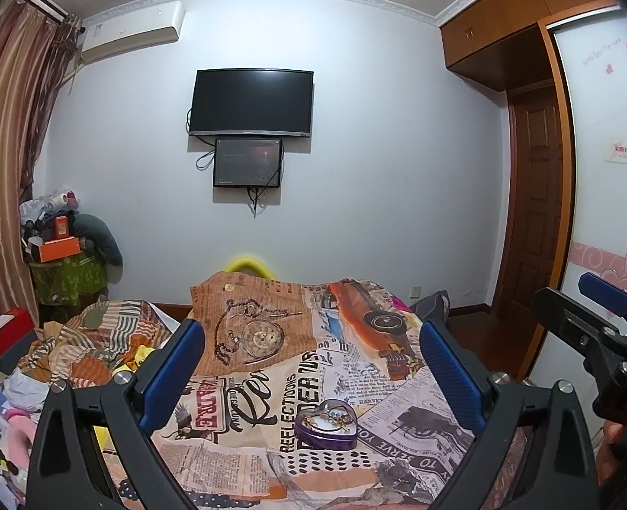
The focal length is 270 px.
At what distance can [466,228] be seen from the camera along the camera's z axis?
1.863 m

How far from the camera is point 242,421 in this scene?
392 mm

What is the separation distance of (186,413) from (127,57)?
2.124 metres

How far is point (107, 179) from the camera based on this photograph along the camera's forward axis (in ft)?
4.334

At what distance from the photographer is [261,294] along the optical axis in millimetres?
867

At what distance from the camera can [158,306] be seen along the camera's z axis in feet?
3.323

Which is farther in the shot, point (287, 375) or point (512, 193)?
point (512, 193)

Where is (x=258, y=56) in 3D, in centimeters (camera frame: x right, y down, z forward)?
(-35.0, -125.4, 132.4)

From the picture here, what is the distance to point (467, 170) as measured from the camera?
1746 mm

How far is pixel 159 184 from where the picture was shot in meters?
1.414

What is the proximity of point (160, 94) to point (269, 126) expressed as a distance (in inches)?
31.19

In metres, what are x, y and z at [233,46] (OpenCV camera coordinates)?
(-0.522, -1.345, 1.271)

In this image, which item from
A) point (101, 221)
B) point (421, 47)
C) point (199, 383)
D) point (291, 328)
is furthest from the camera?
point (421, 47)

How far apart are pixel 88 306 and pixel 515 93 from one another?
3.330m

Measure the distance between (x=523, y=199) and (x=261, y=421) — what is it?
2275 mm

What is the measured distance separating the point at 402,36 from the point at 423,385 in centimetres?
216.2

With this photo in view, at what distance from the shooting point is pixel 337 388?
48.7 centimetres

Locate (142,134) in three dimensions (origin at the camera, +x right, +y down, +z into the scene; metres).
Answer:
(-1.095, -0.758, 1.310)

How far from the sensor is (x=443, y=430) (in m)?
0.324

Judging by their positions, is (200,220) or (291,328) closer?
(291,328)

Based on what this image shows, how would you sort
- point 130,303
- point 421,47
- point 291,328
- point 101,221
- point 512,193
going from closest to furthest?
1. point 291,328
2. point 130,303
3. point 101,221
4. point 421,47
5. point 512,193

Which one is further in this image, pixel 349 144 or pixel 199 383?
pixel 349 144

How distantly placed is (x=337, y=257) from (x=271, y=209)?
1.720 ft
